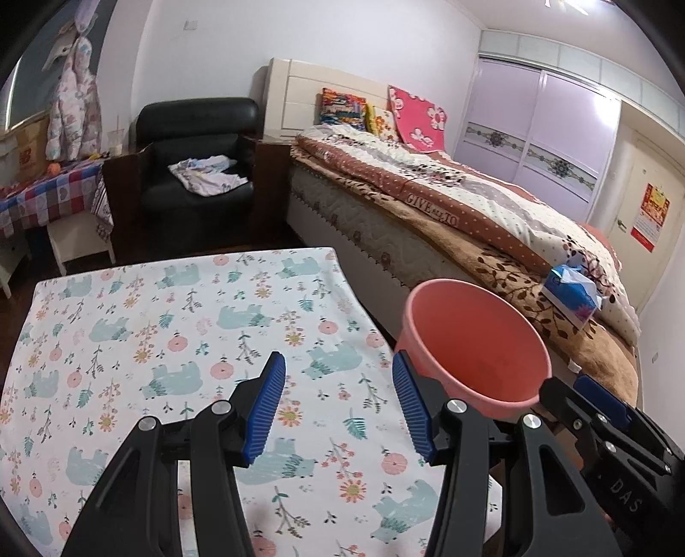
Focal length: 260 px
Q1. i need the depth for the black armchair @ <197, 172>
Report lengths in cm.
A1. Around 102.6 centimeters.

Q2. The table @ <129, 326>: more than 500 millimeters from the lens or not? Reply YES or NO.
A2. NO

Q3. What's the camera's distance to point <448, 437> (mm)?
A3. Depth: 68 millimeters.

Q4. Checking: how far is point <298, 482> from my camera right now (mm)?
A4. 162 millimeters from the camera.

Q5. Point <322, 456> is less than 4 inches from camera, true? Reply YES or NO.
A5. NO

